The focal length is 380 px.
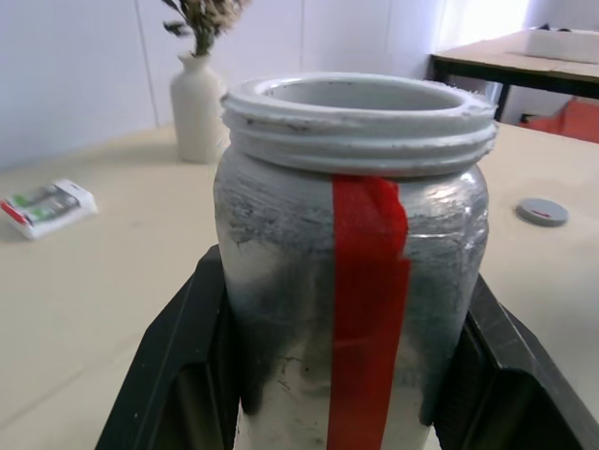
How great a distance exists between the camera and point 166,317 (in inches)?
2.56

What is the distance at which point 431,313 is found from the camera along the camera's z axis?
5.8 cm

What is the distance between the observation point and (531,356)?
58mm

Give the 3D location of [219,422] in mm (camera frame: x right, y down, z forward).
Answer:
(-14, 34, 65)

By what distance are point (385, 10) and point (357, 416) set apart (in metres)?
1.020

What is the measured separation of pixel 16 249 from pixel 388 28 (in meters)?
0.913

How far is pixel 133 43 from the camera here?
1.799 feet

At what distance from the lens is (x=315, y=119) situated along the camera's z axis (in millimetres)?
52

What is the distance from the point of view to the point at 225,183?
6.1cm

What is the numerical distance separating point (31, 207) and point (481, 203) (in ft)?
1.531

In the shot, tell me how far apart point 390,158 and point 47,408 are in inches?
10.43

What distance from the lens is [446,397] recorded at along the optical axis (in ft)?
0.222

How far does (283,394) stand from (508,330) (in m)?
0.039

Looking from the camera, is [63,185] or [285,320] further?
[63,185]

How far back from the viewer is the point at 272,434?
0.072m

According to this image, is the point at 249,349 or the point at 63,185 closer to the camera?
the point at 249,349

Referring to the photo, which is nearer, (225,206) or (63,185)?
(225,206)

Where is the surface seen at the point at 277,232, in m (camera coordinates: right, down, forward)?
(-0.003, 0.001, 0.056)

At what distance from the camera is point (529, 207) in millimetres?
441

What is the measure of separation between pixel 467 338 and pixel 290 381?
3.0cm

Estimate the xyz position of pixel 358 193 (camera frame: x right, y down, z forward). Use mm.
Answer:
(8, -5, 54)
